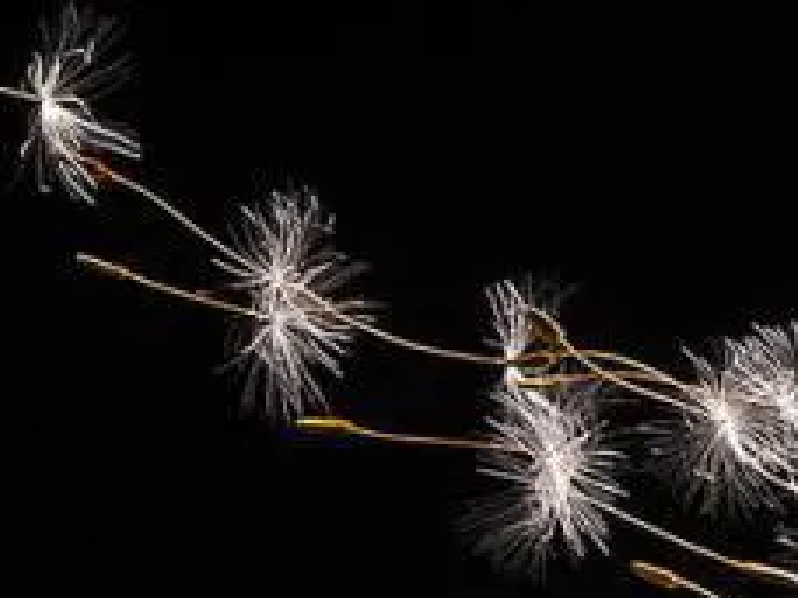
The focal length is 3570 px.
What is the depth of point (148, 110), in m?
0.25
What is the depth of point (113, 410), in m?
0.25
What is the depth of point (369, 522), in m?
0.25
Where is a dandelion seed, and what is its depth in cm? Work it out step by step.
Location: (292, 302)
Endpoints: (288, 194), (295, 417)
Apparent span = sqrt((295 - 288)^2 + (417 - 194)^2) = 223 px
True span: about 1.3 cm
Depth = focal length * true span / apparent span = 3570 * 1.3 / 223 = 20.8 cm
